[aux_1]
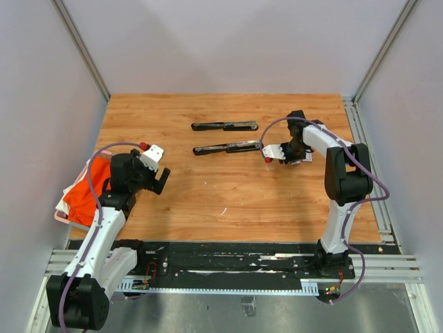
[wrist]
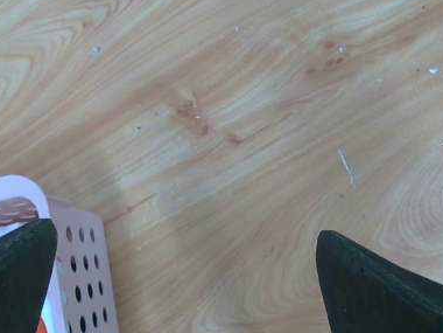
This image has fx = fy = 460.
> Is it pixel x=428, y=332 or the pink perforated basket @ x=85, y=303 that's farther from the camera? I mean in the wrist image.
The farther one is the pink perforated basket @ x=85, y=303.
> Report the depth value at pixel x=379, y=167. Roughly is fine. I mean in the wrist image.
The depth is 258 millimeters.
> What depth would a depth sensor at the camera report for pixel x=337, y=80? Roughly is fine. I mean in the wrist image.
270 millimeters.
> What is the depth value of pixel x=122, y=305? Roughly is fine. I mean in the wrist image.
About 269 millimeters.
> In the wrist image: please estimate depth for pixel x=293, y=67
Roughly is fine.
Estimated at 275 millimeters.
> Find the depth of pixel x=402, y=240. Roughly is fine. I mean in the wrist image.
About 251 millimeters.
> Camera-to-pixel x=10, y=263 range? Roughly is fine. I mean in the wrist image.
I'd estimate 109 millimeters.
